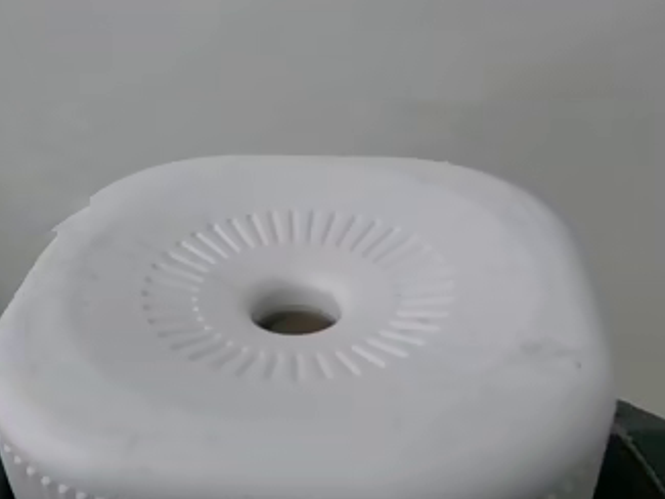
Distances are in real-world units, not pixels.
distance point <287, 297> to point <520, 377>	26 mm
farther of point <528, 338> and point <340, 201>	point <340, 201>
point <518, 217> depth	86 mm
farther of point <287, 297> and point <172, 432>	point <287, 297>
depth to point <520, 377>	65 mm
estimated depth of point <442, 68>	190 mm
